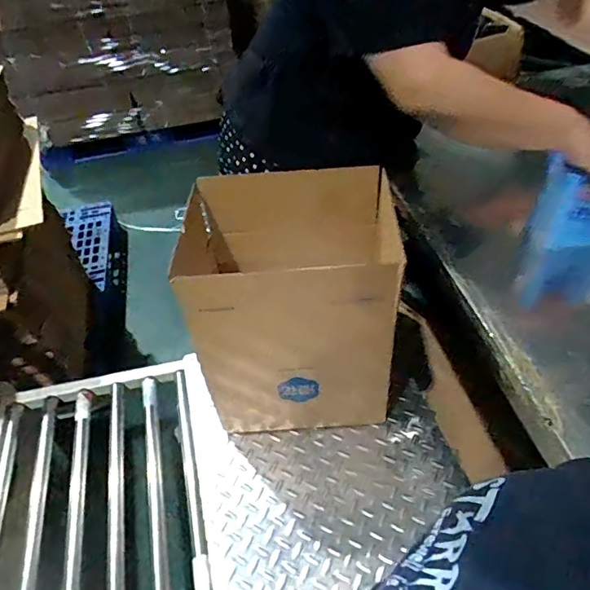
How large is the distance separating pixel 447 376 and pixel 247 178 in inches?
31.09

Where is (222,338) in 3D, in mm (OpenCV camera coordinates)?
(-119, 72, 809)

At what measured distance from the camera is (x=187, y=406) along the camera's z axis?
1.07m

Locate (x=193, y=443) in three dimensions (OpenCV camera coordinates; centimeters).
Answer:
(-20.7, 30.4, 100.1)

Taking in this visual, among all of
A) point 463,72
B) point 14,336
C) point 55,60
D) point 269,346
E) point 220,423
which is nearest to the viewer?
point 463,72

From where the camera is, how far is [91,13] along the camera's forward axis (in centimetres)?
226.9

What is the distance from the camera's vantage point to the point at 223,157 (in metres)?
1.10

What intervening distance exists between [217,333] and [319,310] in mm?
175

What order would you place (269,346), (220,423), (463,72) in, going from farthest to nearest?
(220,423) > (269,346) > (463,72)

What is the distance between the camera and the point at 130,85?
256.5 cm

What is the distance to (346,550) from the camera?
850mm

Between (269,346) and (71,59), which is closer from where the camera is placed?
(269,346)

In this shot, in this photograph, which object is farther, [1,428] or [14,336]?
[14,336]

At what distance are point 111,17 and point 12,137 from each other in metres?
1.43

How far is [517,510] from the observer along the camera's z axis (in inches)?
10.14

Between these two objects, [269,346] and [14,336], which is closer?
[269,346]

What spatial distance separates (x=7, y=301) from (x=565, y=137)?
3.879ft

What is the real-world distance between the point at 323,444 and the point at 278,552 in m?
0.22

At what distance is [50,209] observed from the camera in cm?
175.5

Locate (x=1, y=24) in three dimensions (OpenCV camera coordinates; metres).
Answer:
(-1.365, -1.256, 2.276)

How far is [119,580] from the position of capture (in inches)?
33.62

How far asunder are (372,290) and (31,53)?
2.47 meters

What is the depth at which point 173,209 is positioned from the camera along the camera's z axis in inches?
90.81
